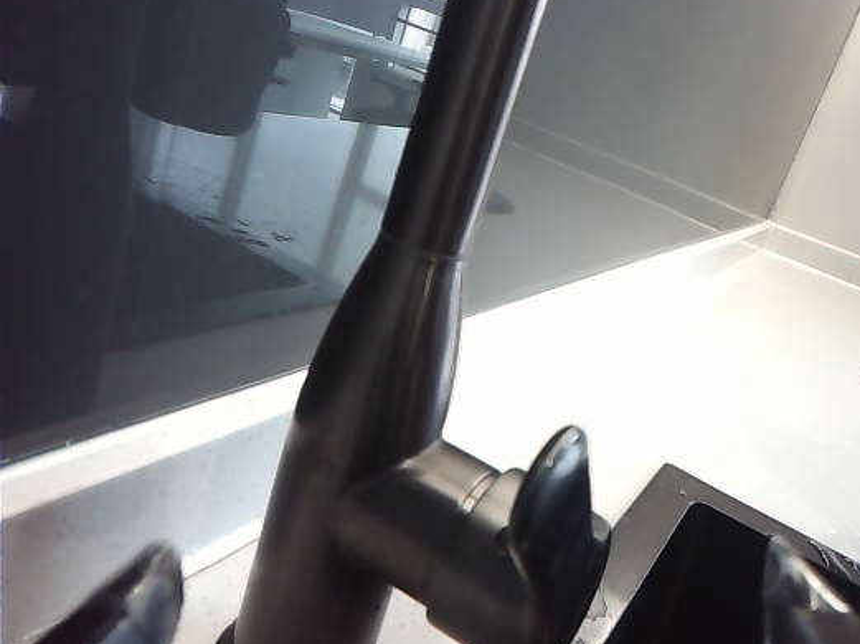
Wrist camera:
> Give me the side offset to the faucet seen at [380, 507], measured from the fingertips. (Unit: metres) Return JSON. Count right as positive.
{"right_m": -0.033}
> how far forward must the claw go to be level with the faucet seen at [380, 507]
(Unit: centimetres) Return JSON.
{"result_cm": 7.4}
